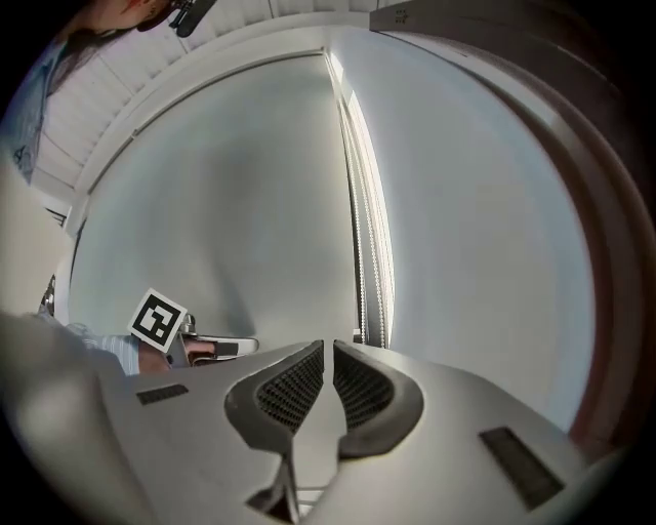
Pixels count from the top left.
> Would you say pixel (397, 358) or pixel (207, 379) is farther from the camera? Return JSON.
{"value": "pixel (397, 358)"}
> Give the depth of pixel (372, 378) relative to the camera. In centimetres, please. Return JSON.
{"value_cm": 6}
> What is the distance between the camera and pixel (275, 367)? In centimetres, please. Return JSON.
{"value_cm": 7}
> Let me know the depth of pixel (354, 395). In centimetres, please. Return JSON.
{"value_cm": 7}
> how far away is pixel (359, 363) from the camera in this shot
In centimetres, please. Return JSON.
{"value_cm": 7}
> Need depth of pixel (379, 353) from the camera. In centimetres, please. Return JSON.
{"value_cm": 8}
